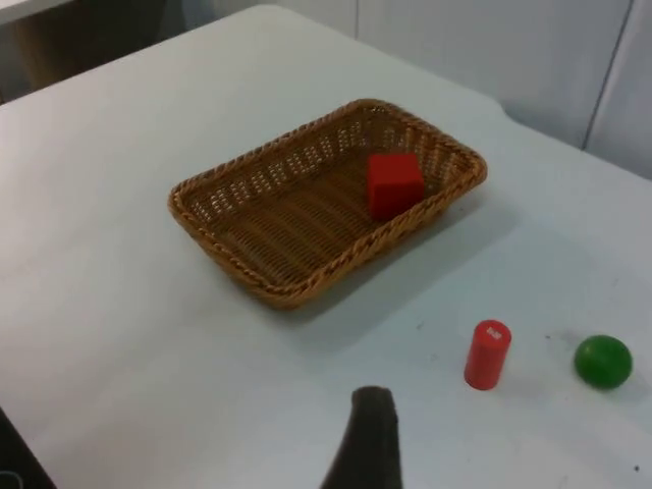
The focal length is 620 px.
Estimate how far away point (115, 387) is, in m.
0.529
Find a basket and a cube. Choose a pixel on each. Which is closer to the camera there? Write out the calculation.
Basket: at (267, 293), depth ≈ 52.3 cm
Cube: at (394, 183), depth ≈ 61.2 cm
Depths: 52.3 < 61.2
Closer to the camera: basket
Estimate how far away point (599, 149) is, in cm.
77.6
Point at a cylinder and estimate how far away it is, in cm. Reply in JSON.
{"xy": [488, 355], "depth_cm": 48.6}
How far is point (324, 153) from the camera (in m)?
0.707
